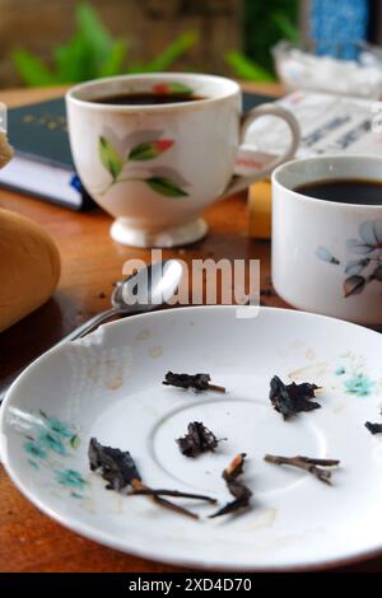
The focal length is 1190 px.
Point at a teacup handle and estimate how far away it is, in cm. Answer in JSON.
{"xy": [278, 160], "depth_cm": 57.9}
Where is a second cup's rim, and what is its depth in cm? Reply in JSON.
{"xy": [153, 76], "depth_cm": 59.8}
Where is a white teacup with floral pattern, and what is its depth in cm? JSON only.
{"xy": [163, 153], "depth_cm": 54.3}
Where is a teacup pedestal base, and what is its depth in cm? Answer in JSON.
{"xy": [158, 236], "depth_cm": 57.2}
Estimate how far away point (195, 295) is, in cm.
52.5
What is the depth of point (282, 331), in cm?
46.6
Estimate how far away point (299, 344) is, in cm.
46.2
